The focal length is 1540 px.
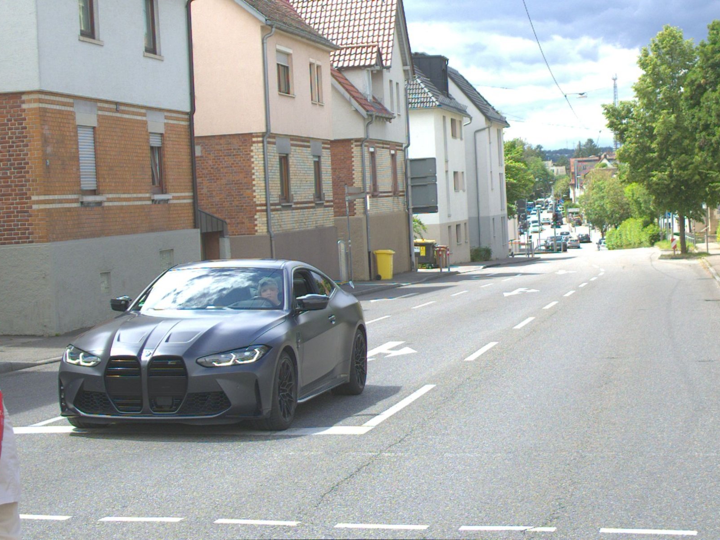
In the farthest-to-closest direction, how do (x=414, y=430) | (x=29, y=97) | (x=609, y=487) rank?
(x=29, y=97), (x=414, y=430), (x=609, y=487)

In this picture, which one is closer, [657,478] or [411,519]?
[411,519]

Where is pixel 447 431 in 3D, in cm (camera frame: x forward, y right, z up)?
(1268, 72, -132)

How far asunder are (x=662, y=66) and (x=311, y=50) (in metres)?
33.6

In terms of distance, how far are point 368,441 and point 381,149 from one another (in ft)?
147

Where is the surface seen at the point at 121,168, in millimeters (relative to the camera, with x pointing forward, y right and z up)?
(30292, -4696, 1971)

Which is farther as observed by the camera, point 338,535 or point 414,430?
point 414,430

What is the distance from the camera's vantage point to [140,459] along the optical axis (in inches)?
448

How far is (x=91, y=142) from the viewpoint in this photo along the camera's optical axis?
94.4ft

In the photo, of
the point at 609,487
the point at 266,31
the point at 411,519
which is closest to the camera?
the point at 411,519

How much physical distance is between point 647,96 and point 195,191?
46.2m

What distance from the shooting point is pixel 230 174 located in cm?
4225

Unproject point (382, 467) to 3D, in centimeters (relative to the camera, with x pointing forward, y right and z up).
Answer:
(1068, 16, -136)

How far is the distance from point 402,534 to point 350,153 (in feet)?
155

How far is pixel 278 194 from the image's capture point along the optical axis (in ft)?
138

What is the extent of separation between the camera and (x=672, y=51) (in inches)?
2970

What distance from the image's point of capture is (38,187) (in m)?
27.3

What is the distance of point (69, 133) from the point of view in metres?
27.8

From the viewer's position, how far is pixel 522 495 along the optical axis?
951 centimetres

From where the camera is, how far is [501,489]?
969 cm

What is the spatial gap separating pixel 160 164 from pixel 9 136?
219 inches

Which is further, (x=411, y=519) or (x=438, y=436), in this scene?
(x=438, y=436)

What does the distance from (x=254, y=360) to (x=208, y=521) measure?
3676mm
